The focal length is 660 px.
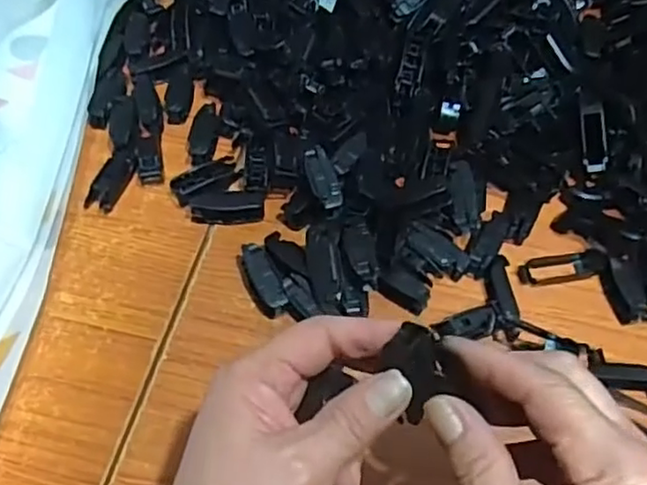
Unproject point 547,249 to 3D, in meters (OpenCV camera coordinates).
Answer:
(0.152, 0.004, 0.448)

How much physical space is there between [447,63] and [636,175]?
155mm

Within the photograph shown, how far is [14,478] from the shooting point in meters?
0.35

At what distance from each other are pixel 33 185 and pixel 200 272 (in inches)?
5.07

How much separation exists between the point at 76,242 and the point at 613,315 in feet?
1.15

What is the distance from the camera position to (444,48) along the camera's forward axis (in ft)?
1.56

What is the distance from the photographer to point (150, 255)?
43.3cm

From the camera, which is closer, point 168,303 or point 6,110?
point 168,303

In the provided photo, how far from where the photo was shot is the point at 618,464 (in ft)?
0.73

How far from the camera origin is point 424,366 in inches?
10.52

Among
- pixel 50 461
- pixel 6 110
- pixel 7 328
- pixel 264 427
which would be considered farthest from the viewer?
pixel 6 110

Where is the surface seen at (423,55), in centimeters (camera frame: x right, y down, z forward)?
(7.2, -13.4, 47.4)

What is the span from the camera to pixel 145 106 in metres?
0.49

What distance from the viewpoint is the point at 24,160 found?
1.475 feet

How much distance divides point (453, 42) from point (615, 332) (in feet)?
0.75

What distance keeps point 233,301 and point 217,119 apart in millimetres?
142

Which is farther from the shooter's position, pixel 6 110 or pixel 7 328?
pixel 6 110

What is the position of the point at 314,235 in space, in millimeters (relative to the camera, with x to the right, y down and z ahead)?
(-6, -4, 411)

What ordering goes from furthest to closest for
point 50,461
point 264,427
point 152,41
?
point 152,41, point 50,461, point 264,427

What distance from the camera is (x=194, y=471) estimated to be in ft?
0.83

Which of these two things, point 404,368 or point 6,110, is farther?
point 6,110

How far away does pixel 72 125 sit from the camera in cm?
47.4

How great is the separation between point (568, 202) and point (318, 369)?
27.0 cm
